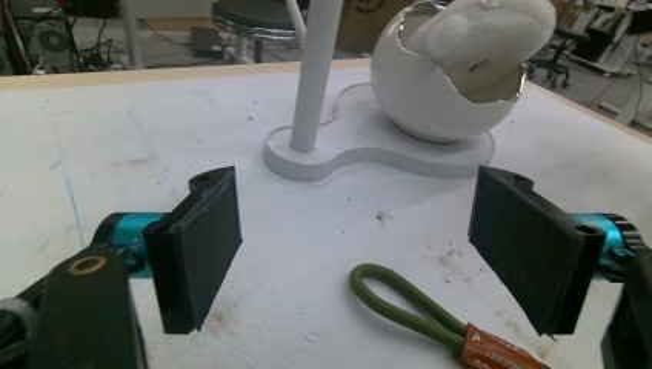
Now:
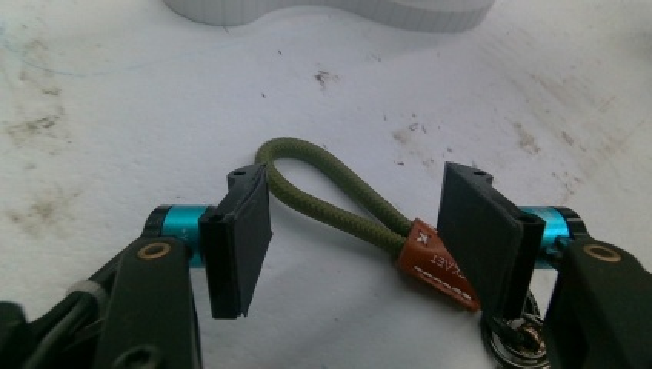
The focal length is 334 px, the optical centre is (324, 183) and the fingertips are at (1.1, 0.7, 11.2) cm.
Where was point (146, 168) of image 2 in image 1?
[276, 286]
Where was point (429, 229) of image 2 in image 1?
[480, 331]
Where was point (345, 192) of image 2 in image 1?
[412, 303]
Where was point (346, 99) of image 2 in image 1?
[400, 232]
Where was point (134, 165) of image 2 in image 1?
[267, 284]
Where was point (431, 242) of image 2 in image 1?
[483, 340]
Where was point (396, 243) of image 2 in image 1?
[457, 341]
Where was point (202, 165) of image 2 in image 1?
[311, 283]
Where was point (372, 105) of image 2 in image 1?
[419, 236]
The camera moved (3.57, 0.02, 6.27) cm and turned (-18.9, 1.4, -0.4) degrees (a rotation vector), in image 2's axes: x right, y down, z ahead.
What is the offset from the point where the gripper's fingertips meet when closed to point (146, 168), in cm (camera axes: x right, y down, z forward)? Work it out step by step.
In image 1: (276, 286)
Lens distortion: small
Without the rotation = (276, 286) rotated by (18.9, -1.4, 0.4) degrees = (270, 173)
Disparity in x = 270 − 146 = 124 px
Pixels from centre = 270 − 324 = -54 px
Depth = (focal length × move right − pixels from centre × move ahead) ÷ disparity = (334 × 3.57 − (-54) × 6.27) ÷ 124 = (1192.38 − (-338.58)) ÷ 124 = 1530.96 ÷ 124 = 12.3 cm
Right of the camera = (x − centre x) × depth ÷ focal length = (146 − 324) × 12.3 ÷ 334 = -6.6 cm
Down from the camera = (y − centre y) × depth ÷ focal length = (168 − 183) × 12.3 ÷ 334 = -0.6 cm
Offset = (right, down, depth) − fingertips = (-6.6, -0.6, 12.3) − (1.1, 0.7, 11.2) = (-7.7, -1.3, 1.1) cm
Would closing now pinch that exact spot? no
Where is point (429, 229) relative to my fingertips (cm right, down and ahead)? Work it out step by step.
In image 1: (480, 331)
Lens distortion: small
Without the rotation = (480, 331) rotated by (18.9, -1.4, 0.4) degrees = (457, 212)
Disparity in x = 457 − 429 = 28 px
Pixels from centre = 457 − 324 = 133 px
Depth = (focal length × move right − pixels from centre × move ahead) ÷ disparity = (334 × 3.57 − 133 × 6.27) ÷ 28 = (1192.38 − 833.91) ÷ 28 = 358.47 ÷ 28 = 12.8 cm
Right of the camera = (x − centre x) × depth ÷ focal length = (429 − 324) × 12.8 ÷ 334 = 4.0 cm
Down from the camera = (y − centre y) × depth ÷ focal length = (229 − 183) × 12.8 ÷ 334 = 1.8 cm
Offset = (right, down, depth) − fingertips = (4.0, 1.8, 12.8) − (1.1, 0.7, 11.2) = (2.9, 1.1, 1.6) cm
Would closing now pinch that exact spot? maybe
